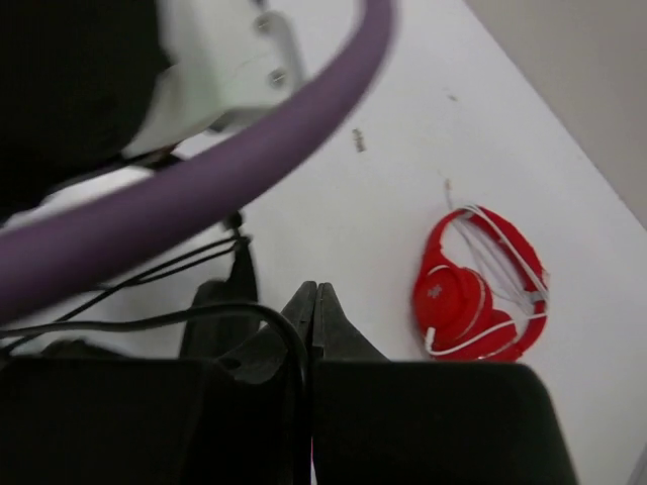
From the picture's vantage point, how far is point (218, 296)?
0.27m

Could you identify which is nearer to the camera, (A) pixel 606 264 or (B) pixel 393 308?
(B) pixel 393 308

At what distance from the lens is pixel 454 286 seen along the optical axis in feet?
1.32

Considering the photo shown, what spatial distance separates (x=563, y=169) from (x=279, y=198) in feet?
1.44

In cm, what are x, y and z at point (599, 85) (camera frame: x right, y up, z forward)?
(37.0, 21.3, 54.2)

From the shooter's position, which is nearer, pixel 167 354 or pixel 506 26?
pixel 167 354

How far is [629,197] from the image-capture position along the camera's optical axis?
60.9cm

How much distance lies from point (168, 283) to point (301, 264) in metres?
0.14

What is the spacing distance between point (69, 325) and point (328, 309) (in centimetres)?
33.0

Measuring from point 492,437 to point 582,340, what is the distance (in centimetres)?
61.0

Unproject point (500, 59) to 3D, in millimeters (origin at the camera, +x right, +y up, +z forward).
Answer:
(258, 276, 601)

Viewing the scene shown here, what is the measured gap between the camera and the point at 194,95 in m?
0.13

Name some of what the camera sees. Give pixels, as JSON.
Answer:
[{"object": "black cable", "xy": [288, 328]}]

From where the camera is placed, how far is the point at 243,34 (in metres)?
0.14

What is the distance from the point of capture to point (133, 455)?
0.03 meters

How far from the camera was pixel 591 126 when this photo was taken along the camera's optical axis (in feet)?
1.92

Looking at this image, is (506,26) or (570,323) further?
(506,26)

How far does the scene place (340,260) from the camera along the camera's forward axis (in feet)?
1.46
